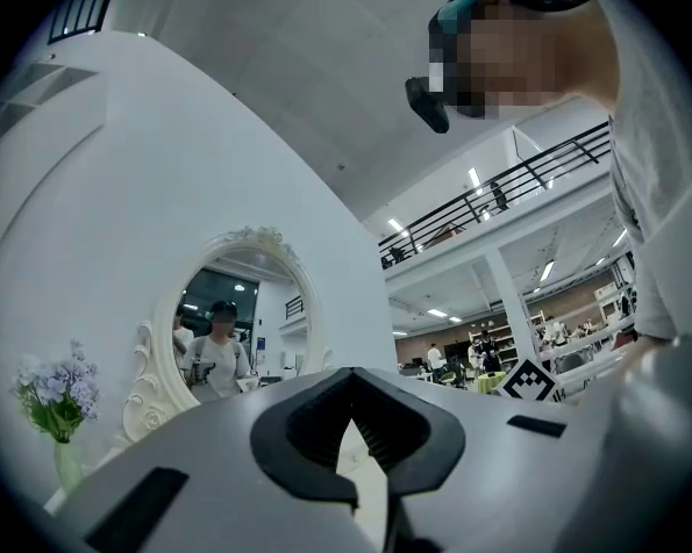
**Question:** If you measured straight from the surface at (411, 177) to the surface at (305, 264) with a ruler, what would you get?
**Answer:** Around 453.3 centimeters.

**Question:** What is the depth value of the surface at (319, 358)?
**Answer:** Approximately 60.7 centimeters.

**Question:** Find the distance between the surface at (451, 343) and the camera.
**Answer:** It's roughly 637.7 centimeters from the lens.

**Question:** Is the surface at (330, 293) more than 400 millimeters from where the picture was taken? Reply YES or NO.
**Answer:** YES.

